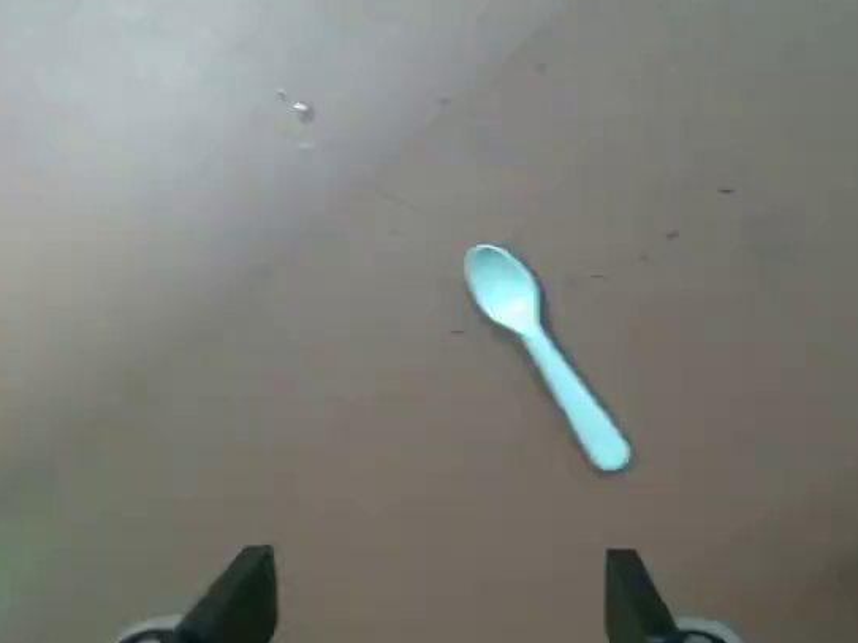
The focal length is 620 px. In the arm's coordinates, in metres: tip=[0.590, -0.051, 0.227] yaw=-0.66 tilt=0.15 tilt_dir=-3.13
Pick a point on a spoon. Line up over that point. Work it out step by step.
Spoon: at (542, 357)
Spot straight below the gripper: (507, 361)
Offset right in the picture ~ 0.021 m
Offset up in the picture ~ 0.005 m
Picture right, in the arm's axes = (cos(yaw), sin(yaw)) = (cos(-0.66), sin(-0.66)) = (0.790, -0.613)
Picture up, in the arm's axes = (-sin(yaw), cos(yaw)) = (0.613, 0.790)
Move = offset right * picture right + offset up * picture up = 0.021 * (0.790, -0.613) + 0.005 * (0.613, 0.790) = (0.020, -0.009) m
Target = tip + move = (0.590, -0.051) + (0.020, -0.009) = (0.610, -0.060) m
Distance to move = sqrt(0.020**2 + (-0.009)**2) = 0.022 m
Already lined up (within 0.02 m)? 0.022 >= 0.02, so no
